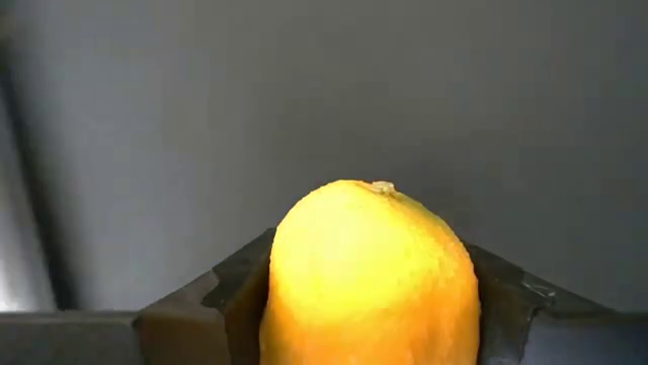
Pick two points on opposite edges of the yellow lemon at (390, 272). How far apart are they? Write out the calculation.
True size ~ 4.6 cm
Edge pixels: (270, 272), (473, 272)
Apparent size = 473 - 270 = 203 px
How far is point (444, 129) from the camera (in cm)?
17.4
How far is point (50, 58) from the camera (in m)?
0.18
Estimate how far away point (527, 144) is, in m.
0.17
